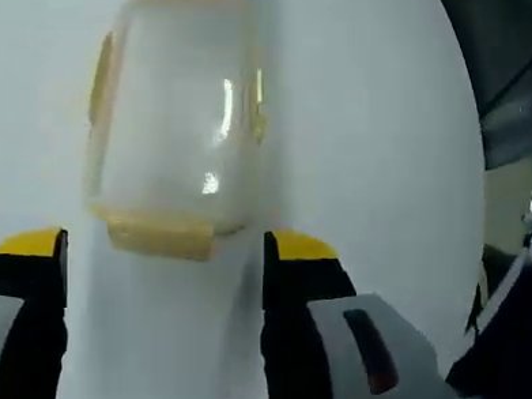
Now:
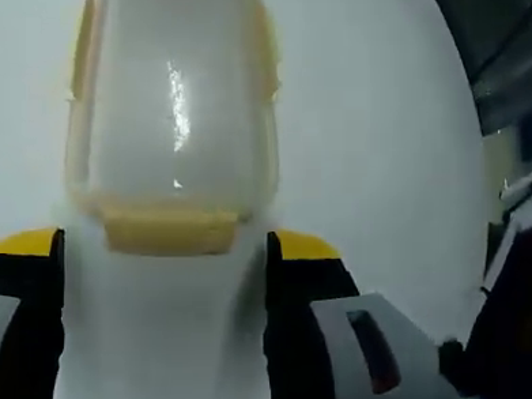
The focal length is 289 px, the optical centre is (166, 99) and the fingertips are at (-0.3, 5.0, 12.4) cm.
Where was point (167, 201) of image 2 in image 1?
[165, 213]
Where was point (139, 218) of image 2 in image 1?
[139, 226]
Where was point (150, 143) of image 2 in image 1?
[156, 162]
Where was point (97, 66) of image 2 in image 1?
[114, 94]
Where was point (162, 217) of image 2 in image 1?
[158, 225]
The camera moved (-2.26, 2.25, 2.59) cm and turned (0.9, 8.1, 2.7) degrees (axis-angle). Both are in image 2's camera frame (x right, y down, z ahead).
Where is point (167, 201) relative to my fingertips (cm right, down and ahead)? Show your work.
Same point in image 1: (165, 213)
Lens distortion: small
With the camera's turn undone = (165, 213) rotated by (-0.9, -8.1, -2.7) degrees = (129, 220)
Shift in x = 129 − 167 = -38 px
Pixels from centre = 129 − 166 = -37 px
Depth = (focal length × move right − pixels from centre × move ahead) / shift = (289 × (-2.26) − (-37) × 2.59) / (-38) = (-653.14 − (-95.83)) / (-38) = -557.31 / (-38) = 14.7 cm
Right of the camera ≈ 0.0 cm
Down from the camera ≈ 5.4 cm
Offset = (right, down, depth) − fingertips = (0.0, 5.4, 14.7) − (-0.3, 5.0, 12.4) = (0.3, 0.4, 2.3) cm
Would the fingertips close on that exact spot? no
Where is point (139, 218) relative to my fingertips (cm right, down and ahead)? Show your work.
Same point in image 1: (139, 226)
Lens distortion: small
With the camera's turn undone = (139, 226) rotated by (-0.9, -8.1, -2.7) degrees = (103, 237)
Shift in x = 103 − 139 = -36 px
Pixels from centre = 103 − 166 = -63 px
Depth = (focal length × move right − pixels from centre × move ahead) / shift = (289 × (-2.26) − (-63) × 2.59) / (-36) = (-653.14 − (-163.17)) / (-36) = -489.97 / (-36) = 13.6 cm
Right of the camera ≈ -1.4 cm
Down from the camera ≈ 6.0 cm
Offset = (right, down, depth) − fingertips = (-1.4, 6.0, 13.6) − (-0.3, 5.0, 12.4) = (-1.1, 1.0, 1.2) cm
Would the fingertips close on that exact spot? maybe
